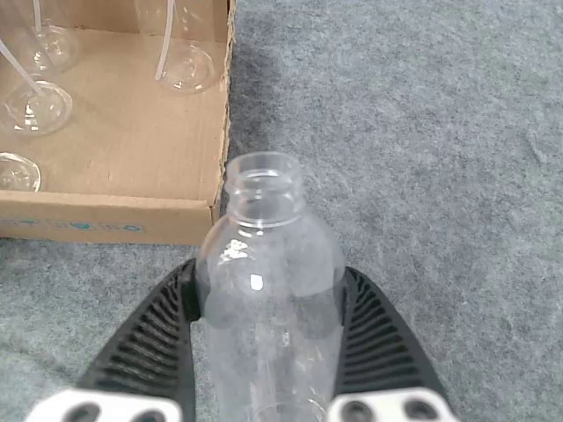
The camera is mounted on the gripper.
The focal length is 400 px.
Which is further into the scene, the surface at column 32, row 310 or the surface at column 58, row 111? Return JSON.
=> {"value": "surface at column 58, row 111"}
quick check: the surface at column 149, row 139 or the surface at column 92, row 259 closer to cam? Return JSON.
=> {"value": "surface at column 92, row 259"}
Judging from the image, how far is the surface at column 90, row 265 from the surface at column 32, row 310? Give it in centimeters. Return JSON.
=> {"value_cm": 3.4}
